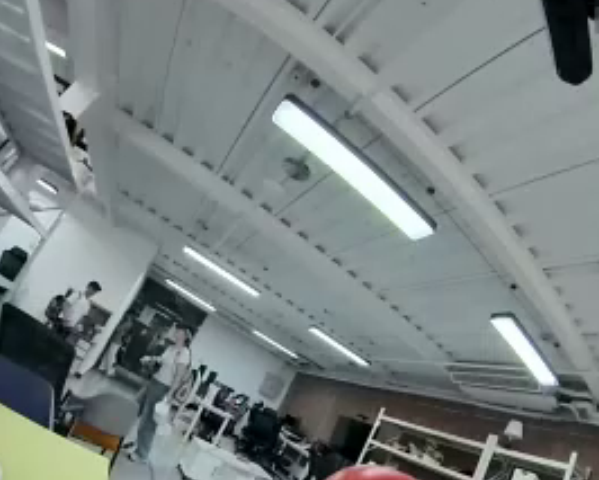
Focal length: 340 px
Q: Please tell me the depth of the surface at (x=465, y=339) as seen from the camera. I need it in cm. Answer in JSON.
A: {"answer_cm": 381.7}
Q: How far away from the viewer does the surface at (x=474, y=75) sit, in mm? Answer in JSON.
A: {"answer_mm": 1635}
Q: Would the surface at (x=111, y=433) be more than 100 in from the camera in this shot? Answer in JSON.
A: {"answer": false}
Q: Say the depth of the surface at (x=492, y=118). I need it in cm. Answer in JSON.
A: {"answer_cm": 176.1}
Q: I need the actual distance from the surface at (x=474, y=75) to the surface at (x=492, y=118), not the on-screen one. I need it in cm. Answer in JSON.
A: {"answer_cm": 26.3}
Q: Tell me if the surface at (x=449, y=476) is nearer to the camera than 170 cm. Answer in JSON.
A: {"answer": false}
